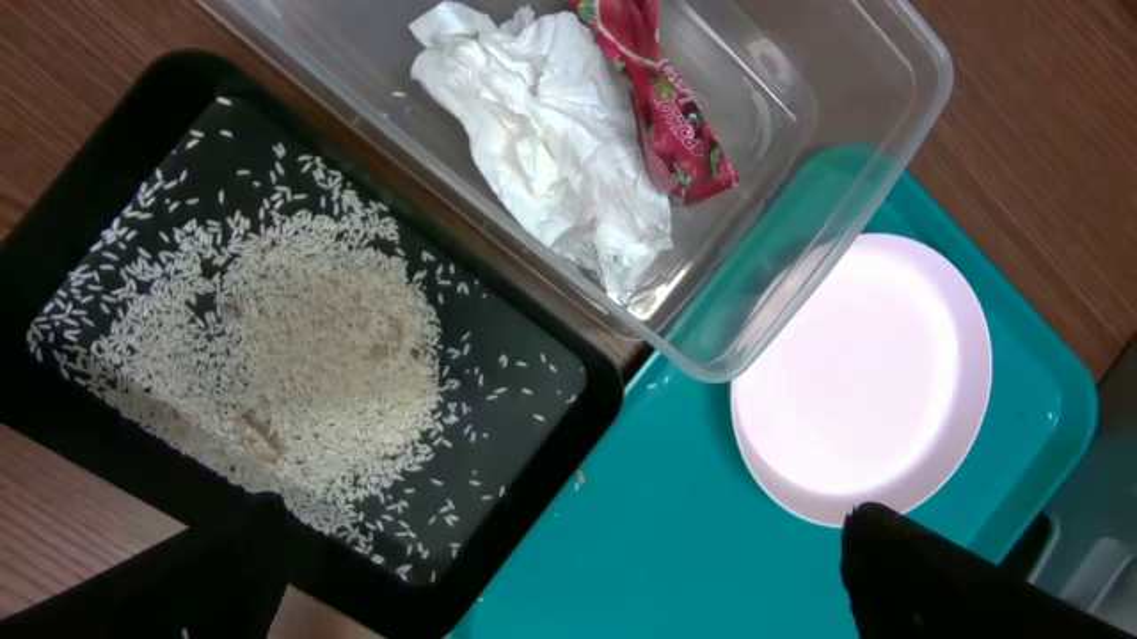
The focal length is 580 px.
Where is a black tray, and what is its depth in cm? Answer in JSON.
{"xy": [416, 609], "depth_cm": 33.0}
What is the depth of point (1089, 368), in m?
0.426
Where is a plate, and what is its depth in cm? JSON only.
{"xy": [862, 393], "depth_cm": 37.9}
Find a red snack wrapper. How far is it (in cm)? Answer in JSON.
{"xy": [693, 174], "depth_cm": 28.8}
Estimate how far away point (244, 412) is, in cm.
30.5
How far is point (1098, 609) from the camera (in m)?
0.357
